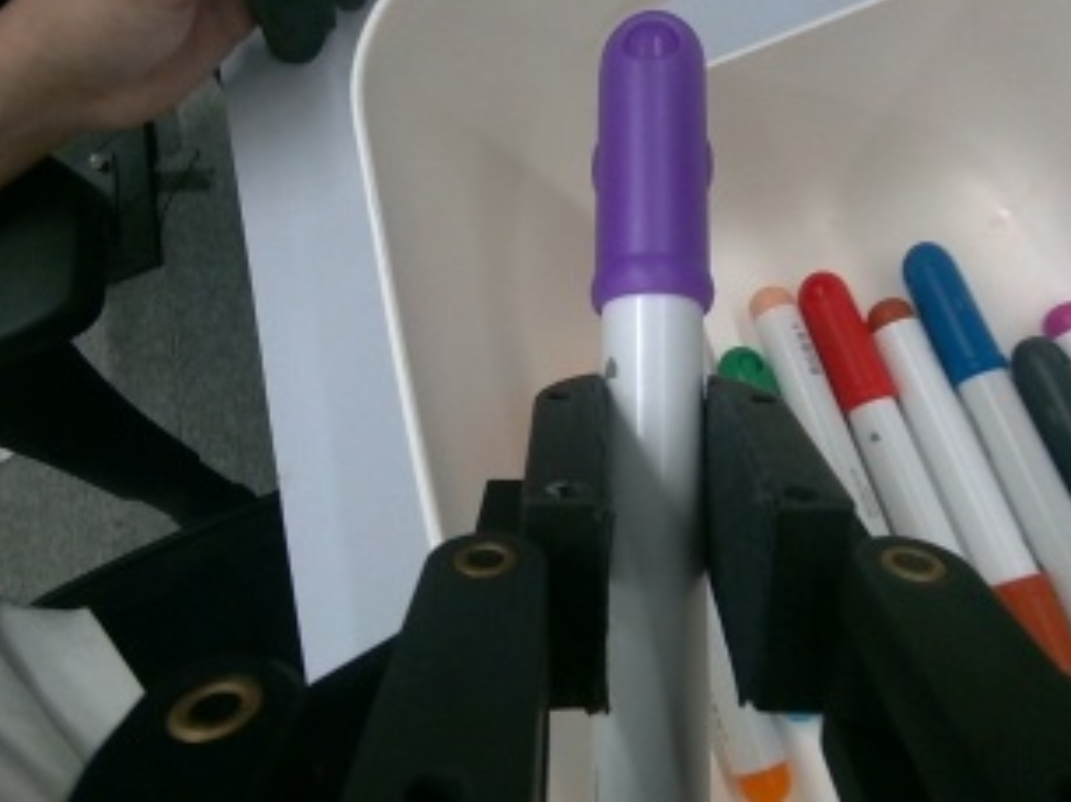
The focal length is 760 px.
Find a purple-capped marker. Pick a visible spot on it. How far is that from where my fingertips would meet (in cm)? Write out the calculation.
Where the fingertips would meet: pixel (637, 426), depth ≈ 11.2 cm
Purple-capped marker: pixel (649, 225), depth ≈ 10.7 cm
Forward = object depth − fingertip depth = 10.7 − 11.2 = -0.5 cm
Right of the fingertips ≈ 0.1 cm
Down from the fingertips ≈ -2.8 cm
Straight-line distance = √(forward² + right² + down²) = √((-0.5)² + 0.1² + (-2.8)²) = 2.8 cm
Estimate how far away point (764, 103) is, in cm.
21.0
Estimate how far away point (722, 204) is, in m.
0.245
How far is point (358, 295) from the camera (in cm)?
29.9
